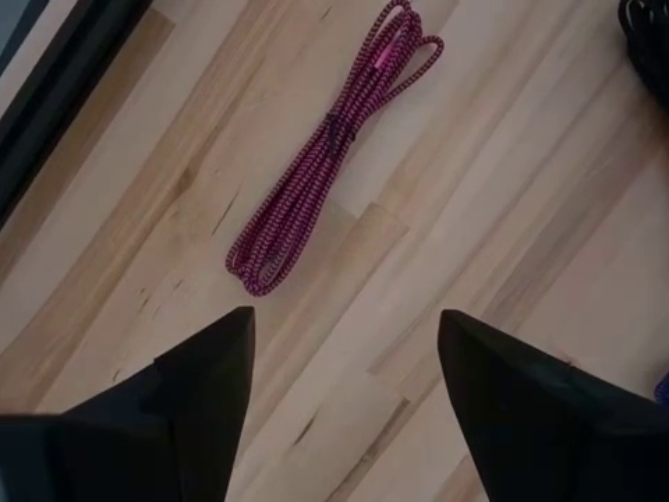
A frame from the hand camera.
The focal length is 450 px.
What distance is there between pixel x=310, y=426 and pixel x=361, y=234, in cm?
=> 11.7 centimetres
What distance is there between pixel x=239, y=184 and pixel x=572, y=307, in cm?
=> 20.9 centimetres
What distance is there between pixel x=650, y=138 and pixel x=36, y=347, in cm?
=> 37.0 centimetres
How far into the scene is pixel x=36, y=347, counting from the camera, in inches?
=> 9.5 inches
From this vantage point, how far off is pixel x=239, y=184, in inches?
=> 9.7 inches
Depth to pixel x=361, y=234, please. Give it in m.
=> 0.256 metres
